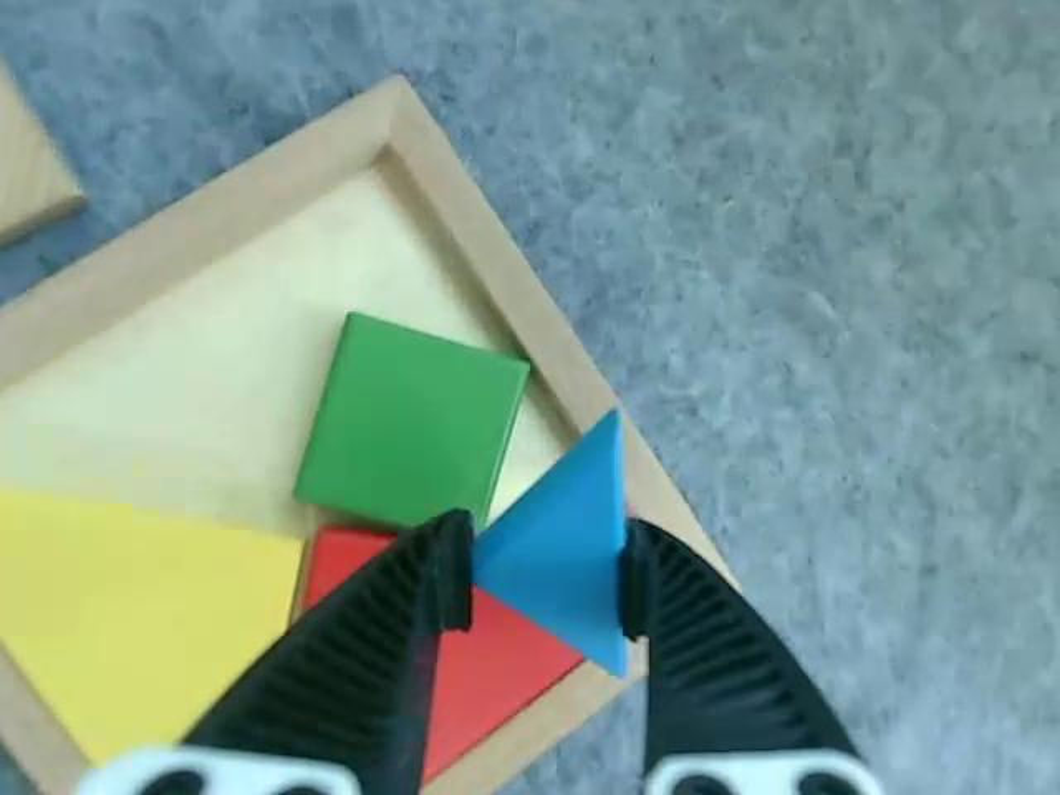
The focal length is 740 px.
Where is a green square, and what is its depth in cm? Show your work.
Position in the image: (416, 423)
Edges: (384, 525), (440, 338)
Size in the image = sqrt((440 - 384)**2 + (525 - 338)**2) = 195 px
Actual size ~ 3.6 cm
Distance = focal length * actual size / size in the image = 740 * 3.6 / 195 = 13.7 cm
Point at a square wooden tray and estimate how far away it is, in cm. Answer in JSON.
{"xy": [439, 174], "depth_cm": 14.2}
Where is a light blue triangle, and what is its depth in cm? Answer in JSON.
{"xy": [563, 530], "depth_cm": 11.1}
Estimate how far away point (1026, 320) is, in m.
0.176
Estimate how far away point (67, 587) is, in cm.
12.6
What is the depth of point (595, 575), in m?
0.111
